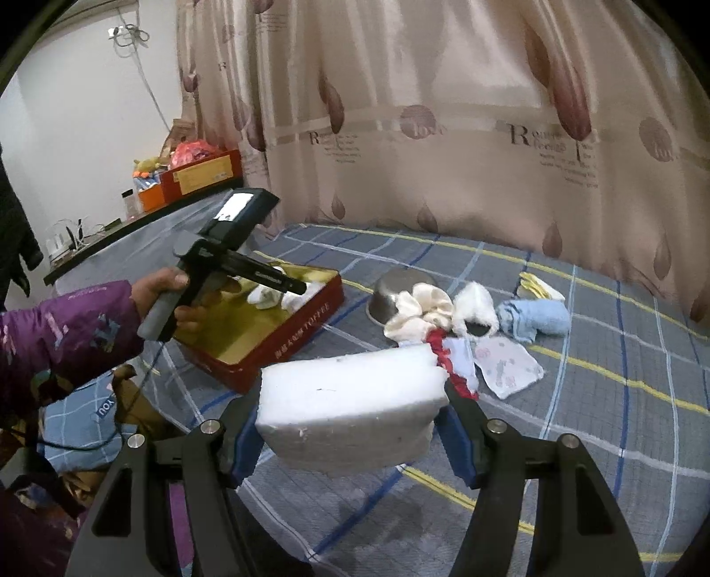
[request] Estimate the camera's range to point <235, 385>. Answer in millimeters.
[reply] About 282 millimeters from the camera.
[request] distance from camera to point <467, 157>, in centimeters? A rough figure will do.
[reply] Roughly 45 centimeters from the viewpoint.
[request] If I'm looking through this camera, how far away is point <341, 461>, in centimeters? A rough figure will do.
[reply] It's 10 centimeters away.
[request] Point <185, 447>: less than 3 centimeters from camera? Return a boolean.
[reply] False
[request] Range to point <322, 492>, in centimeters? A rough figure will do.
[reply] 19 centimeters.
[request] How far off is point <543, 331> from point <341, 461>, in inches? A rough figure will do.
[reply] Just about 13 inches.
